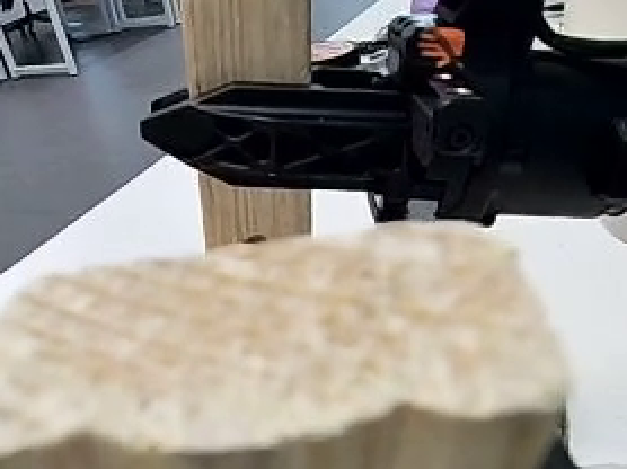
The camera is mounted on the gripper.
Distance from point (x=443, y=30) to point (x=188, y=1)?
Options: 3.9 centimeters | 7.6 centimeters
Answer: 7.6 centimeters
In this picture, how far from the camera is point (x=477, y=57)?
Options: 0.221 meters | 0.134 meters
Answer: 0.221 meters
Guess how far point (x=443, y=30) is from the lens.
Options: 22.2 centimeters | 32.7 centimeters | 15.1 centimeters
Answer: 22.2 centimeters
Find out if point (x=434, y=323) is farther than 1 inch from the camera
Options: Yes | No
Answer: Yes
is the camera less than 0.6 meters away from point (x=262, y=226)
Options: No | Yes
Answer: Yes
